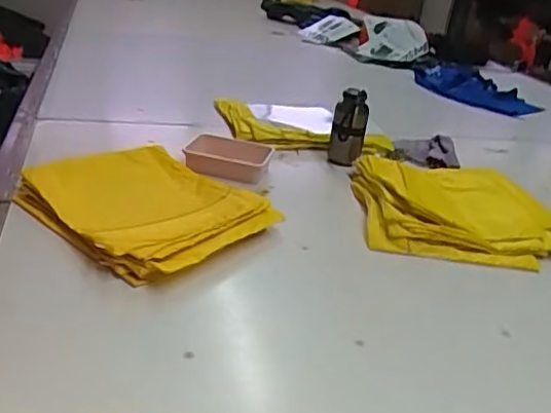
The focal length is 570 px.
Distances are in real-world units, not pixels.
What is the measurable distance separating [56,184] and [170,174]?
21.9 centimetres

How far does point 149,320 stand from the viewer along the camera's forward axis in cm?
73.9

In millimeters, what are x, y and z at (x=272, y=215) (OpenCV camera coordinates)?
(-4, 15, 968)

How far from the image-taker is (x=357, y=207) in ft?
3.568

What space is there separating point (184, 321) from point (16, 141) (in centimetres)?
69.9

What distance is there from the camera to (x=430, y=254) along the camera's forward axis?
98.9cm

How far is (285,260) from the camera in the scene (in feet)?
2.969

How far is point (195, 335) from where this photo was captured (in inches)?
27.61

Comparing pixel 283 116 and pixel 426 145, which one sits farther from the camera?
pixel 283 116

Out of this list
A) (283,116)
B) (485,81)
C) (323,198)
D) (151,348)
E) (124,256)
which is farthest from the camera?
(485,81)

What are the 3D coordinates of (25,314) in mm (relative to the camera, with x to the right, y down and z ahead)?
(-341, 148, 784)

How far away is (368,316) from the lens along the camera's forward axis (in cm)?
79.7

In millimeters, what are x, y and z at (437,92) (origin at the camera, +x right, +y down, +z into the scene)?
(720, -505, 2555)

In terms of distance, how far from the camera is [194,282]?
0.804m

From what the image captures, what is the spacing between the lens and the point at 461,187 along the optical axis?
49.33 inches

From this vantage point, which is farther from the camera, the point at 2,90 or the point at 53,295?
the point at 2,90

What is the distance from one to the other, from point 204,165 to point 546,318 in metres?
0.668

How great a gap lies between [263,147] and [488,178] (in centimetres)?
50.0

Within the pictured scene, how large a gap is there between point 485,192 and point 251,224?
1.839 feet

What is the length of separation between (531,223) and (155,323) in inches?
30.49

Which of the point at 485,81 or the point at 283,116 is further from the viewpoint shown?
the point at 485,81

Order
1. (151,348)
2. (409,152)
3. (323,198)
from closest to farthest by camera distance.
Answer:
(151,348) < (323,198) < (409,152)

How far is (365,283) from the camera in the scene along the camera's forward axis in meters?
0.873
